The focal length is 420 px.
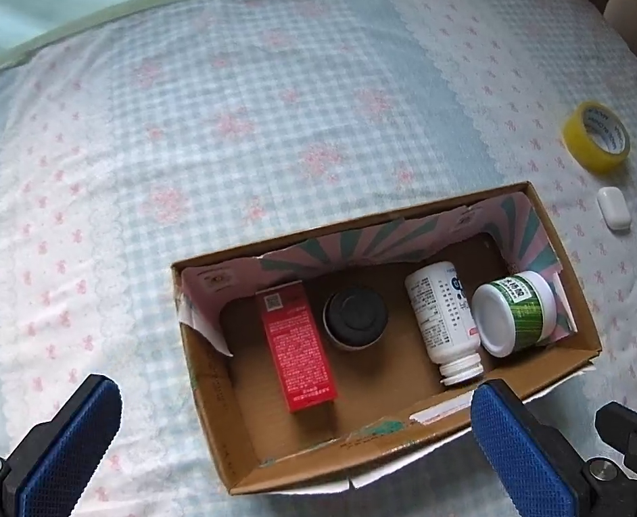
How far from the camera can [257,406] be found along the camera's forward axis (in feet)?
1.15

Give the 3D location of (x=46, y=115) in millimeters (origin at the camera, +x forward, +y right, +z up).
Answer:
(459, -371, 198)

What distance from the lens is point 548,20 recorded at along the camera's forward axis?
0.56 m

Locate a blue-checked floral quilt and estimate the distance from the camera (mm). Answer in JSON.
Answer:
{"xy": [230, 119], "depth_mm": 458}

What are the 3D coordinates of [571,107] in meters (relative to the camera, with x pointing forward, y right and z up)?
(0.498, 0.372, 0.219)

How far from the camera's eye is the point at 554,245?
0.32 metres

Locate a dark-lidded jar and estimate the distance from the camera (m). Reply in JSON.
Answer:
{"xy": [354, 317], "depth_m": 0.341}

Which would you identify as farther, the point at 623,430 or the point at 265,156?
the point at 265,156

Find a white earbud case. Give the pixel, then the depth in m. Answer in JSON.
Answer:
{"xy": [614, 209], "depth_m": 0.429}

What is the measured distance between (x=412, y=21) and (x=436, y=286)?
0.42 m

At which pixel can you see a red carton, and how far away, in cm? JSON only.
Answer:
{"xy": [299, 351], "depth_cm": 33.3}

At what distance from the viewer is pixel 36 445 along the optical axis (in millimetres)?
70

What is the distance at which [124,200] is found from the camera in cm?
41.9

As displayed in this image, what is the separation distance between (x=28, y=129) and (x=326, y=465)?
54.9cm

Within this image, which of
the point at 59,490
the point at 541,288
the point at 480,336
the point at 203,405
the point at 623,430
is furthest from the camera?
the point at 480,336

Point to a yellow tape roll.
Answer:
(598, 137)

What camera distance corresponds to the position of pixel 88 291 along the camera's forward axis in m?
0.38

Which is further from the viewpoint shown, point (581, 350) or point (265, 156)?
point (265, 156)

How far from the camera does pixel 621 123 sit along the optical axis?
0.45m

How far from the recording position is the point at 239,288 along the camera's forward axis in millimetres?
361

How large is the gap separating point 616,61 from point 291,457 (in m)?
0.81

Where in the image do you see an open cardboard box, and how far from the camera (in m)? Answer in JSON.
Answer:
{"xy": [577, 295], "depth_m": 0.307}

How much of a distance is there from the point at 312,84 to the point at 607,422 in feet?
1.54
